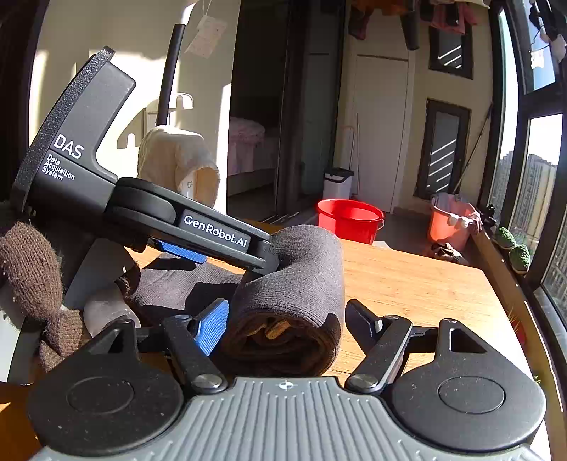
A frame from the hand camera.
- the spot at (258,208) vs the wooden table at (407,284) nearer camera: the wooden table at (407,284)
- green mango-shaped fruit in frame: false
- camera-to-white bin distance: 2012 mm
